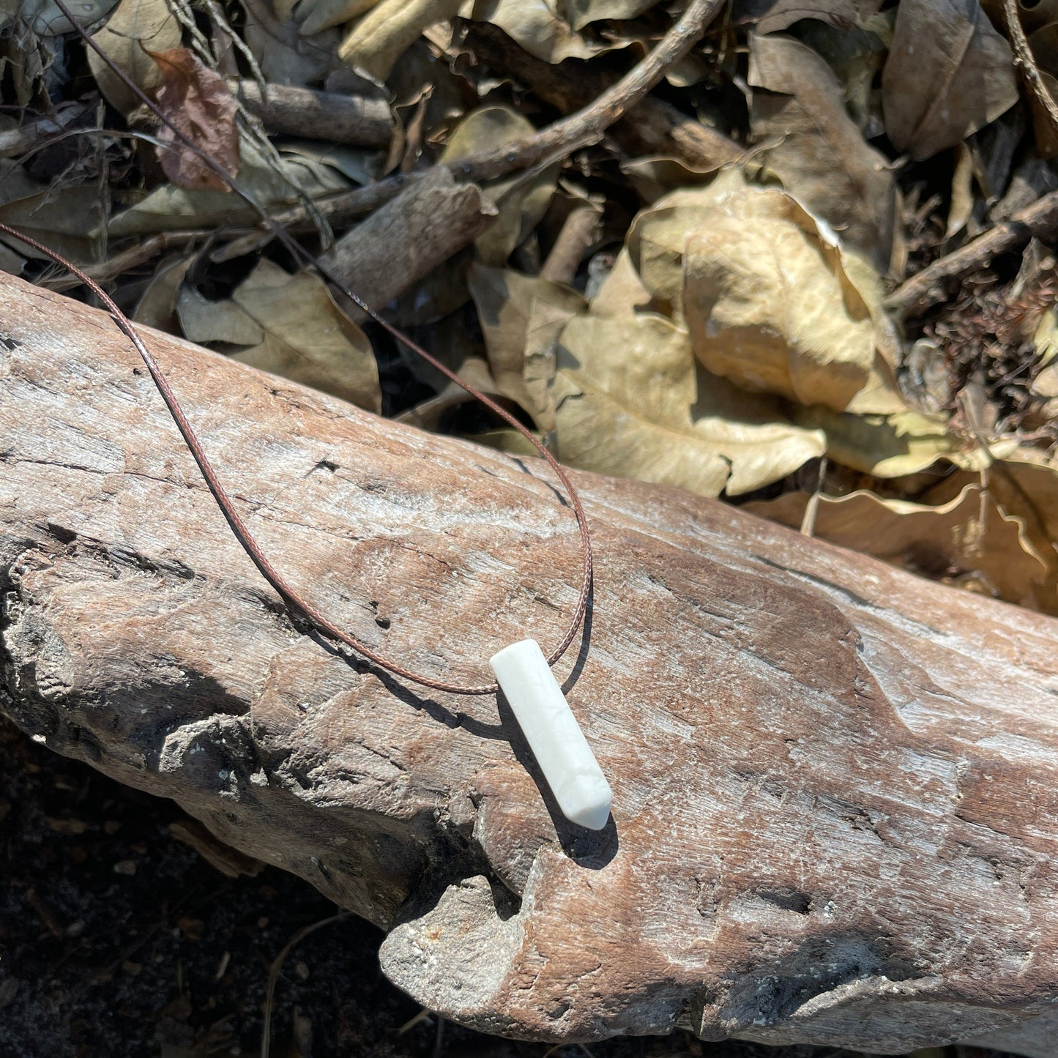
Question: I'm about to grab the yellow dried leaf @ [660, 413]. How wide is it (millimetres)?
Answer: 36 mm

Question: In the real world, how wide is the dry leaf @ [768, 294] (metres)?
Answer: 0.043 m

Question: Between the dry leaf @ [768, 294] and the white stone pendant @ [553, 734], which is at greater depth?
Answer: the dry leaf

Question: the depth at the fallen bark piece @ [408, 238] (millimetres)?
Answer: 358 mm

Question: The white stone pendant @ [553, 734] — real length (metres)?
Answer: 0.038 m

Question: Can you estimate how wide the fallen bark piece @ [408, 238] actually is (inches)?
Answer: 0.7 in

